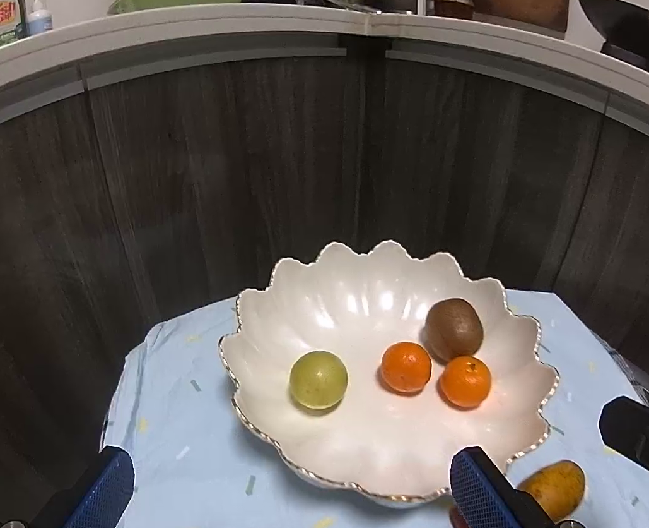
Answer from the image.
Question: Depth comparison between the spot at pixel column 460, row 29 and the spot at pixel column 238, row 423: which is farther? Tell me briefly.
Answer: The spot at pixel column 460, row 29, by depth.

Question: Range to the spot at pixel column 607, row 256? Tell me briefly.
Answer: It's 431 mm away.

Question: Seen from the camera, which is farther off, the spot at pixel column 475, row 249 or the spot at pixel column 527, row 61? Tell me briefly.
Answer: The spot at pixel column 475, row 249.

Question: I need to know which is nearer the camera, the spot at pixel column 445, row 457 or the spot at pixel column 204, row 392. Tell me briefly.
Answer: The spot at pixel column 445, row 457 is closest.

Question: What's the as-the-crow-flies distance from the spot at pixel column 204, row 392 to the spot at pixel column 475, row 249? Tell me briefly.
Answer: It comes to 468 mm.

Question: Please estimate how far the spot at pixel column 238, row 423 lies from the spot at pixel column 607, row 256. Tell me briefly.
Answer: About 509 mm.

